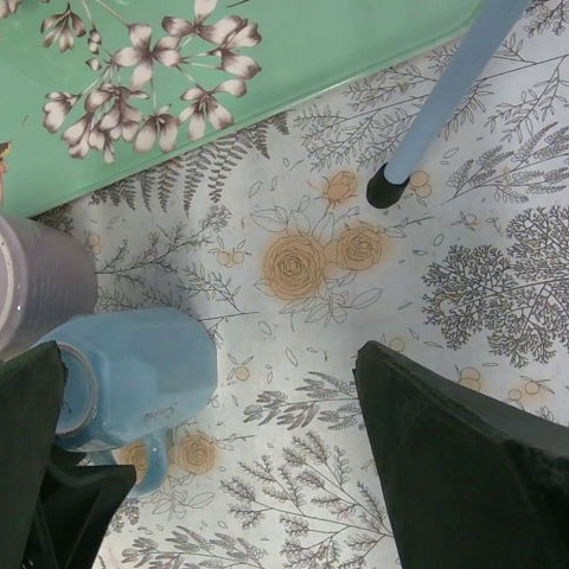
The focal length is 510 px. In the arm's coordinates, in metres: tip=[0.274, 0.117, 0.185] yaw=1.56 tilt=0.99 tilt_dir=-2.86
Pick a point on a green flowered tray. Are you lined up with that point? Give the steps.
Green flowered tray: at (68, 91)
Going straight down, the gripper lands at: (328, 335)
Error right in the picture ≈ -0.194 m
Error up in the picture ≈ 0.184 m
Picture right, in the arm's axes = (cos(yaw), sin(yaw)) = (cos(1.56), sin(1.56)) = (0.011, 1.000)
Picture up, in the arm's axes = (-sin(yaw), cos(yaw)) = (-1.000, 0.011)
Move = error right × picture right + error up × picture up = -0.194 × (0.011, 1.000) + 0.184 × (-1.000, 0.011) = (-0.186, -0.192) m
New position = tip + move = (0.274, 0.117) + (-0.186, -0.192) = (0.088, -0.075) m
Length of the move = √((-0.186)² + (-0.192)²) = 0.267 m
Lined up (within 0.02 m)? 0.267 ≥ 0.02, so no
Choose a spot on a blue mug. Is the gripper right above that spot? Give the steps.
Blue mug: at (138, 355)
Going straight down, the gripper lands at: (328, 335)
Error right in the picture ≈ -0.085 m
Error up in the picture ≈ -0.009 m
Picture right, in the arm's axes = (cos(yaw), sin(yaw)) = (cos(1.56), sin(1.56)) = (0.011, 1.000)
Picture up, in the arm's axes = (-sin(yaw), cos(yaw)) = (-1.000, 0.011)
Move = error right × picture right + error up × picture up = -0.085 × (0.011, 1.000) + (-0.009) × (-1.000, 0.011) = (0.008, -0.085) m
New position = tip + move = (0.274, 0.117) + (0.008, -0.085) = (0.282, 0.032) m
Length of the move = √(0.008² + (-0.085)²) = 0.085 m
Lined up (within 0.02 m)? 0.085 ≥ 0.02, so no
